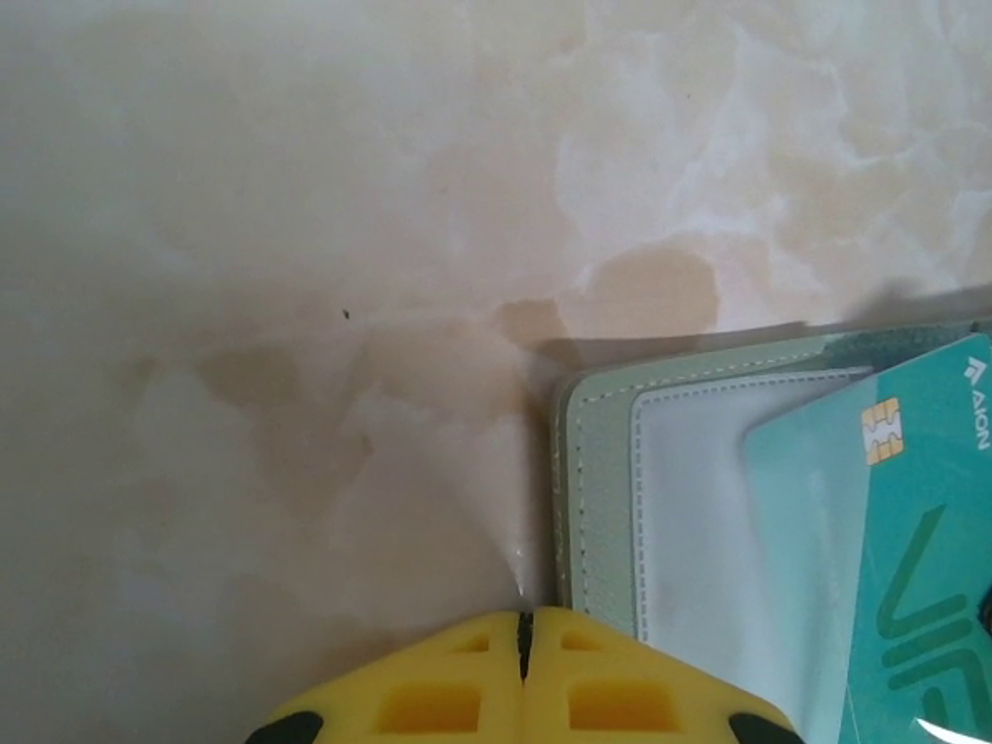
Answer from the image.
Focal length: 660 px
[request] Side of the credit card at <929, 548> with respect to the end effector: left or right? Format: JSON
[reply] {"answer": "right"}
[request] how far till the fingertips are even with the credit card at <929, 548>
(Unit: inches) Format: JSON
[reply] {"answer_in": 1.2}
